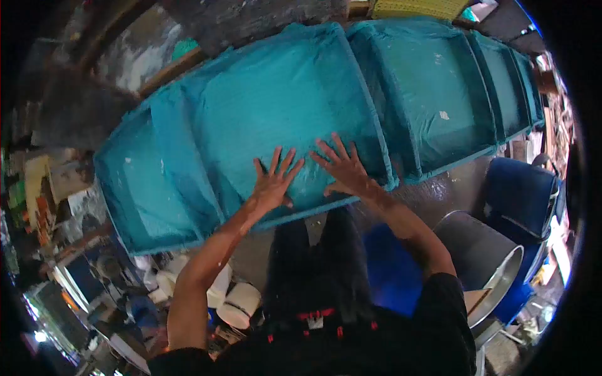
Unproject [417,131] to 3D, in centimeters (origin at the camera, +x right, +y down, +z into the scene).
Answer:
(41.5, -18.1, 49.7)

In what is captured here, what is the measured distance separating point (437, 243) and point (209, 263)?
1.489 ft

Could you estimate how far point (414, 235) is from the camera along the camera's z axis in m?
0.313

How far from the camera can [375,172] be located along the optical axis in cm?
52.2

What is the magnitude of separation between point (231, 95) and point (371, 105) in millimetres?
399

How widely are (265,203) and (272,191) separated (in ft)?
0.122

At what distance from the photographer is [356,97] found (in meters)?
0.489

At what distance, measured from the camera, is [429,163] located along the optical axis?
0.533 meters

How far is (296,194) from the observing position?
575 millimetres

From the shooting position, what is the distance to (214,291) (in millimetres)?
1245

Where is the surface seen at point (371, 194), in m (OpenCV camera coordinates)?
(0.196, 0.016, 0.426)

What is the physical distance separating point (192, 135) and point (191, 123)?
3.5 centimetres

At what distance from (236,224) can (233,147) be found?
25.1 cm

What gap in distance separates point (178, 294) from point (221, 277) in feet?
4.133

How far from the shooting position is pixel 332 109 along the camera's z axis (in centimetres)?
51.0

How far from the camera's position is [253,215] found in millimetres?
445

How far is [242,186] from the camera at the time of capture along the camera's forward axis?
1.906ft

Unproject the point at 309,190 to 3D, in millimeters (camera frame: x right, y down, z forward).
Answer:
(61, 7, 574)
